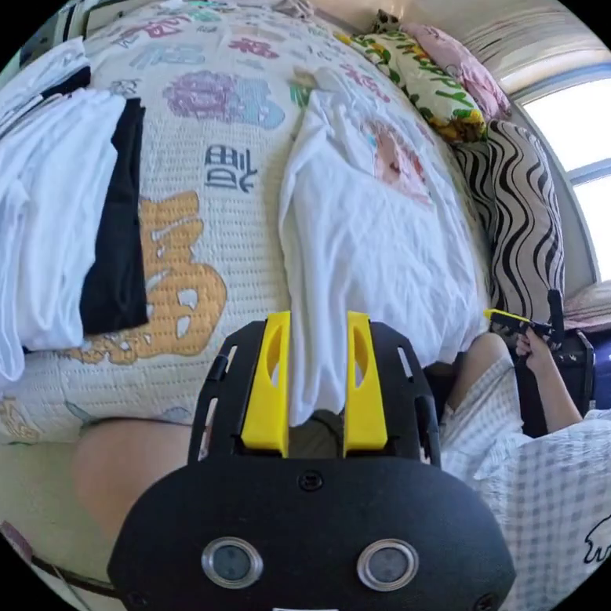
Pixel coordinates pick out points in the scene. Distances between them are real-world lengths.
How much is the distance from the spot at pixel <466, 350> to the spot at pixel <422, 165>? A rough figure will do.
=> It comes to 470 mm.
camera distance: the spot at pixel <422, 165> less than the spot at pixel <432, 329>? Write 1 for yes and 0 for no.
=> 0
Compute the depth of the spot at pixel <478, 411> in camera coordinates. A rough figure will do.
=> It's roughly 288 mm from the lens.
Could you work out the distance between the spot at pixel <391, 390> and the spot at pixel <478, 411>? A rough figure will do.
=> The distance is about 383 mm.
Which of the two, the spot at pixel <391, 390> or the spot at pixel <441, 397>, is further from the camera?
=> I think the spot at pixel <441, 397>.
Estimate the camera's range to the spot at pixel <466, 350>. A rough figure will do.
=> 426 mm, roughly.
What is the depth value of the spot at pixel <391, 162>? A rough figure will do.
=> It's about 351 mm away.
